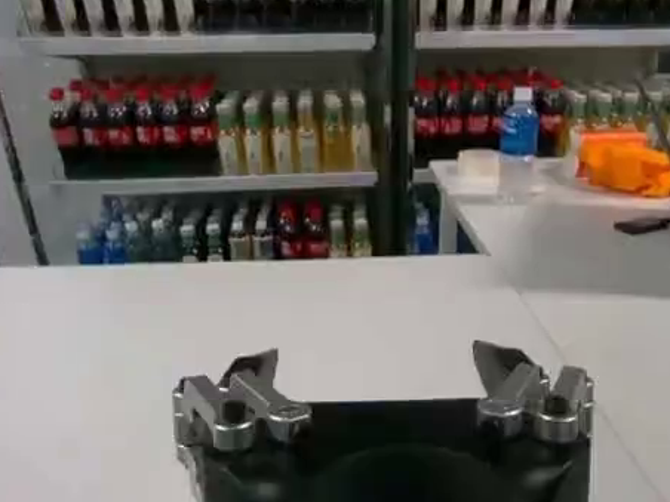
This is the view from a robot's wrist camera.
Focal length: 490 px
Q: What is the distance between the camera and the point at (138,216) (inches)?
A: 58.7 inches
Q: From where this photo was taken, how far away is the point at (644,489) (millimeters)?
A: 319 millimeters
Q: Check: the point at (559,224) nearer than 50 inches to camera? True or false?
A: true
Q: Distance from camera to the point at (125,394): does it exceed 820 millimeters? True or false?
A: false
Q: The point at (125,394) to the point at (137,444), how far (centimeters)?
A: 6.8 centimeters
